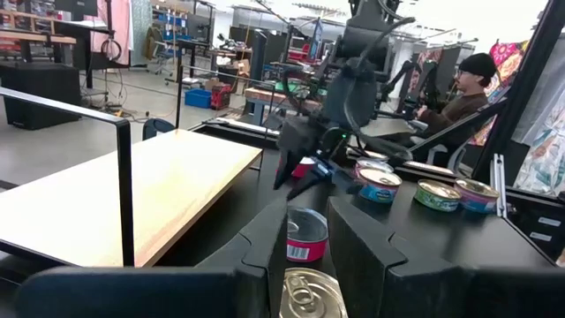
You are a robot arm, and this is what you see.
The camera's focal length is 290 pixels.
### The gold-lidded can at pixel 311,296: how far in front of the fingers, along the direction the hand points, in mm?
Roughly 115 mm.

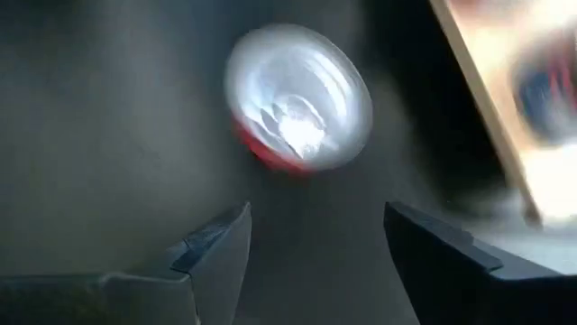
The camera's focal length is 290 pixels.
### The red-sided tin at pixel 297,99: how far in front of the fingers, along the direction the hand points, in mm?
Roughly 95 mm.

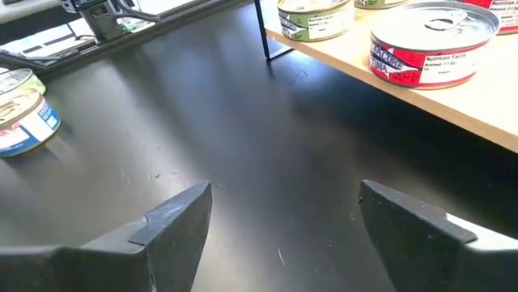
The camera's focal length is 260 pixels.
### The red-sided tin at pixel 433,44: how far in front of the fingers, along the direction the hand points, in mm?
Roughly 103 mm.

